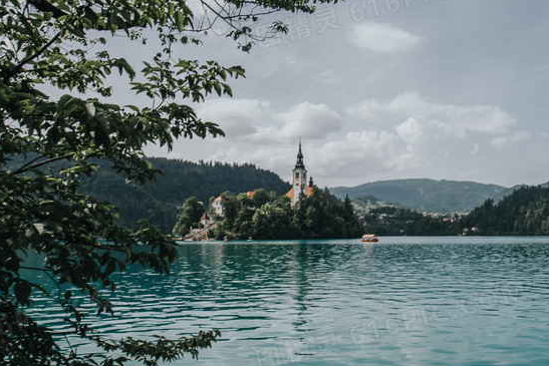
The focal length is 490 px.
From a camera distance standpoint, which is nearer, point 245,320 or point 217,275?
point 245,320

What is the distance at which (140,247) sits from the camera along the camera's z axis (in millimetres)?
6029

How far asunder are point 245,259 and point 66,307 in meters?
62.9

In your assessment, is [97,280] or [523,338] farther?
[523,338]

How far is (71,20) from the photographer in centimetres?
504

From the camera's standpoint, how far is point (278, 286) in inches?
1366

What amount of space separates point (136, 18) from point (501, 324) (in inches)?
687

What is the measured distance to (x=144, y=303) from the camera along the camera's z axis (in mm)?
27882

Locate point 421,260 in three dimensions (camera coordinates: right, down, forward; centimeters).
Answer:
(1912, 1009, 6085)

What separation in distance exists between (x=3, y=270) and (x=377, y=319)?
1764 cm

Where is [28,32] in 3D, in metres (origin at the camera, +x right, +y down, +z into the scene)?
(-2.27, -1.42, 5.43)

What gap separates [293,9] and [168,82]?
391cm

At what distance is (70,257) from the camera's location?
17.7ft

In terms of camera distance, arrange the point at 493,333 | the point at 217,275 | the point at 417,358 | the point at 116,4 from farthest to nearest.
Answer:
the point at 217,275 → the point at 493,333 → the point at 417,358 → the point at 116,4

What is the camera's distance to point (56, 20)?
17.8ft

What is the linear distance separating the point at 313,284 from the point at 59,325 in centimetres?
1814

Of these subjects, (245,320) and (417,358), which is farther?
(245,320)

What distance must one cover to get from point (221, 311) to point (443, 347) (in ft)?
40.3

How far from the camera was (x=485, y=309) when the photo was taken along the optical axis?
69.5ft

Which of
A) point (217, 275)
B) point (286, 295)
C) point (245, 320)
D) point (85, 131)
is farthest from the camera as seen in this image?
point (217, 275)

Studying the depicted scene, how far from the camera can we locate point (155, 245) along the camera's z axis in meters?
5.59

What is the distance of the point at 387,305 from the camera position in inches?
949

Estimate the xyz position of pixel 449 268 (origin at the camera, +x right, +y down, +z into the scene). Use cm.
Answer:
(1757, 860, 4649)
